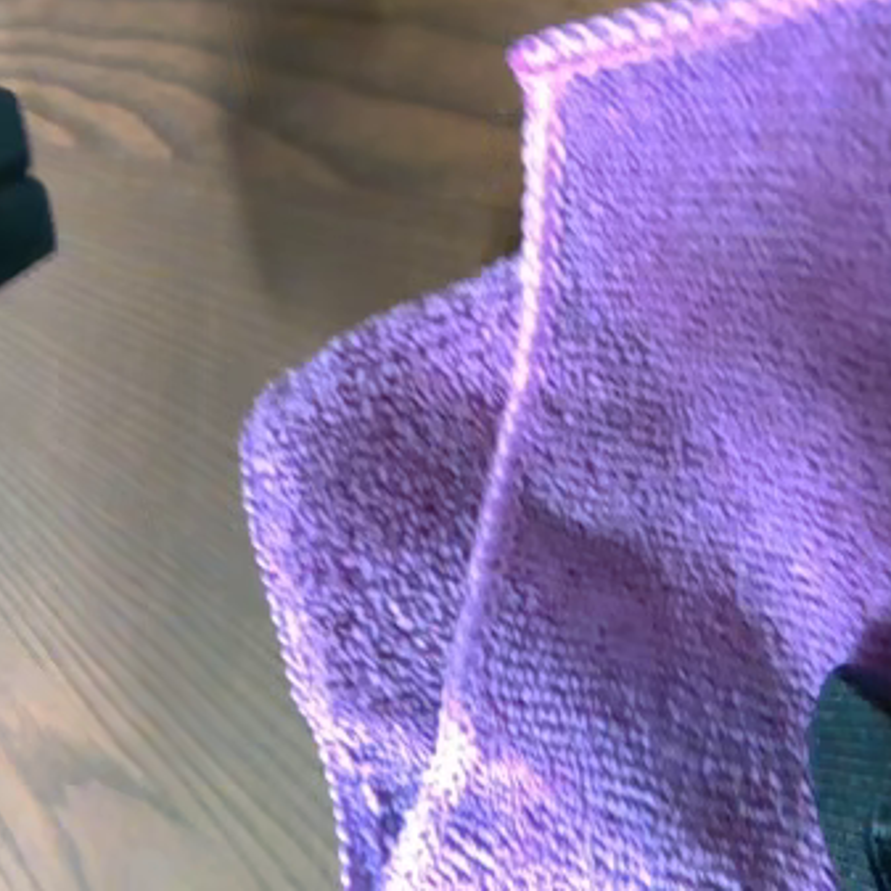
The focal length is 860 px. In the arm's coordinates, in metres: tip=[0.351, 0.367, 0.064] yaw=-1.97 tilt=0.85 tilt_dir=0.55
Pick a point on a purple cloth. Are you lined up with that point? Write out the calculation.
Purple cloth: pixel (799, 432)
Spot straight below the gripper: (615, 643)
Gap right in the image ≈ 0.026 m
Gap up in the image ≈ 0.034 m
Image right, in the arm's axes = (cos(yaw), sin(yaw)) = (cos(-1.97), sin(-1.97)) = (-0.389, -0.921)
Image up, in the arm's axes = (-sin(yaw), cos(yaw)) = (0.921, -0.389)
Move = gap right × image right + gap up × image up = 0.026 × (-0.389, -0.921) + 0.034 × (0.921, -0.389) = (0.021, -0.037) m
Target = tip + move = (0.351, 0.367) + (0.021, -0.037) = (0.372, 0.330) m
Distance to move = √(0.021² + (-0.037)²) = 0.043 m
Lined up (within 0.02 m)? 0.043 ≥ 0.02, so no
